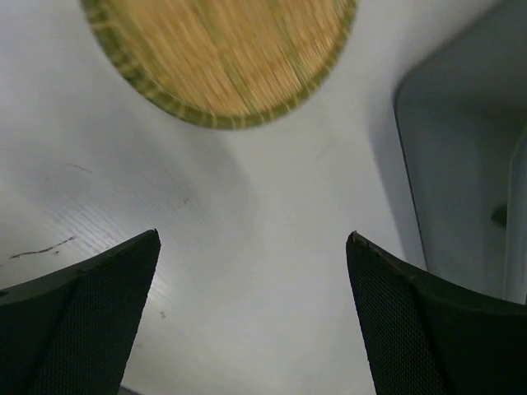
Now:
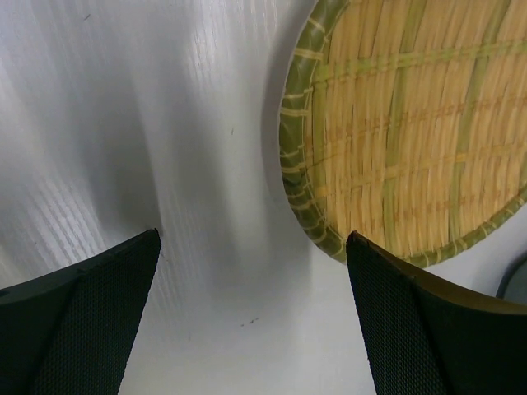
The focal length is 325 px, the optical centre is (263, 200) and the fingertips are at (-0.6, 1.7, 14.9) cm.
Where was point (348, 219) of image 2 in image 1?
[202, 94]
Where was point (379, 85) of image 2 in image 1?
out of view
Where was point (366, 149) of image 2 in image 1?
[186, 35]
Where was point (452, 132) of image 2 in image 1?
out of view
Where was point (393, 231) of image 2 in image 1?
[247, 92]
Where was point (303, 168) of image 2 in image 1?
[137, 66]
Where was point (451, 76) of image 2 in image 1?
out of view
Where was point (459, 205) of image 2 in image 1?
[297, 52]
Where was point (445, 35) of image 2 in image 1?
out of view
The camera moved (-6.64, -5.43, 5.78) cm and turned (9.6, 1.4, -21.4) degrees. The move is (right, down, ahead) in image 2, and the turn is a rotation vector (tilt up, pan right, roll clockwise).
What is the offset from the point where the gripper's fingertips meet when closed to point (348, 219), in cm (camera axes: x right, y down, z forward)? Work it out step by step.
In image 1: (202, 94)
Lens distortion: small
With the camera's turn undone = (202, 94) rotated by (-9.6, -1.4, 21.4) degrees = (228, 135)
Shift in x = 228 - 348 = -120 px
Pixels from centre = 228 - 263 = -35 px
Depth = (focal length * move right - pixels from centre * move ahead) / shift = (325 * (-6.64) - (-35) * 5.78) / (-120) = (-2158 - (-202.3)) / (-120) = -1955.7 / (-120) = 16.3 cm
Right of the camera = (x - centre x) * depth / focal length = (348 - 263) * 16.3 / 325 = 4.3 cm
Down from the camera = (y - centre y) * depth / focal length = (219 - 200) * 16.3 / 325 = 1.0 cm
Offset = (right, down, depth) - fingertips = (4.3, 1.0, 16.3) - (-0.6, 1.7, 14.9) = (4.9, -0.7, 1.4) cm
Would closing now pinch that exact spot? maybe
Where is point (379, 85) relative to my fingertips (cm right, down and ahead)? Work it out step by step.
In image 1: out of view, so can't triangulate
Depth: about 14.1 cm
Right of the camera = (x - centre x) * depth / focal length = (379 - 263) * 14.1 / 325 = 5.0 cm
Down from the camera = (y - centre y) * depth / focal length = (85 - 200) * 14.1 / 325 = -5.0 cm
Offset = (right, down, depth) - fingertips = (5.0, -5.0, 14.1) - (-0.6, 1.7, 14.9) = (5.6, -6.7, -0.8) cm
Would closing now pinch that exact spot? no
